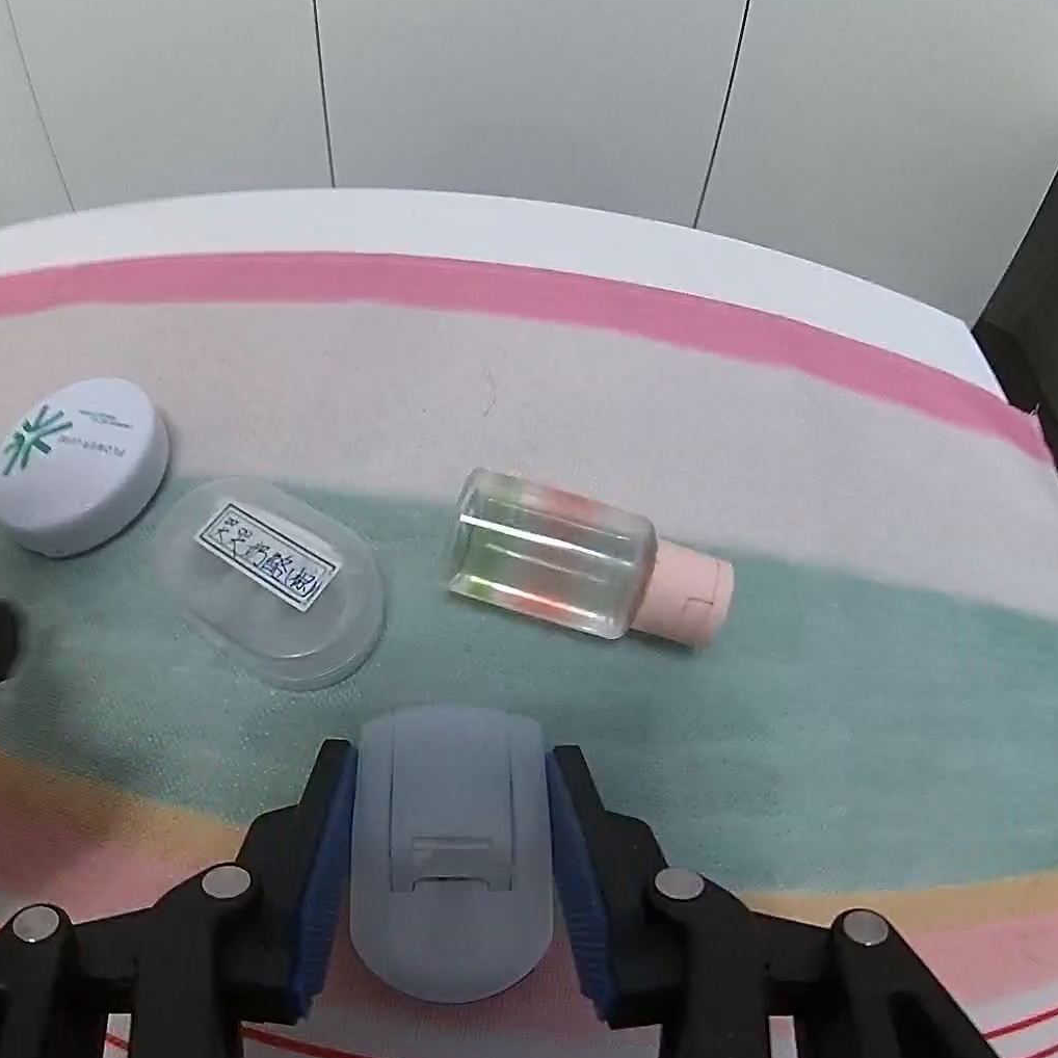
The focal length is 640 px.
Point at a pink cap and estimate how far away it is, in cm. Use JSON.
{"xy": [685, 594], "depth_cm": 12.6}
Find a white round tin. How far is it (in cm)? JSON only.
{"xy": [81, 477], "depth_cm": 14.7}
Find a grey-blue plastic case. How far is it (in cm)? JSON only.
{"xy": [447, 858], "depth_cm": 11.0}
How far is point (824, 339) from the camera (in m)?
0.200
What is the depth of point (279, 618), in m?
0.141
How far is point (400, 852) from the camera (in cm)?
11.2
